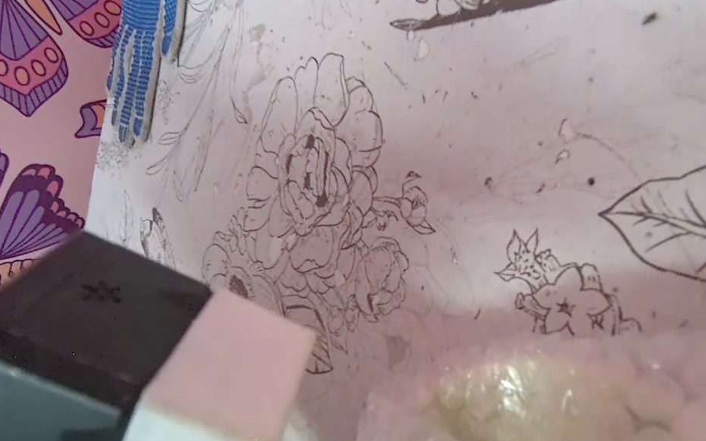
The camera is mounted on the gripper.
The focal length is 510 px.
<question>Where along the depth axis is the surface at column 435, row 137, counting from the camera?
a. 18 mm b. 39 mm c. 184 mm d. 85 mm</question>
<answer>c.</answer>
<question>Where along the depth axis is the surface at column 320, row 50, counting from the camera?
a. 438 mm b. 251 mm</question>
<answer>b.</answer>
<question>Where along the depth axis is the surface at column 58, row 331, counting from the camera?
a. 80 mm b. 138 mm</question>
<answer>a.</answer>
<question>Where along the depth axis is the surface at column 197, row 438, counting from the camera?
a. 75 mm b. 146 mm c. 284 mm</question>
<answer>a.</answer>
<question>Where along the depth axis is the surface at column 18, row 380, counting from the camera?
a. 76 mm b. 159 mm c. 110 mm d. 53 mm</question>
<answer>a.</answer>
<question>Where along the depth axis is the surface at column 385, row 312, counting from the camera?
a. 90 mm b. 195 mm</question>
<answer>b.</answer>
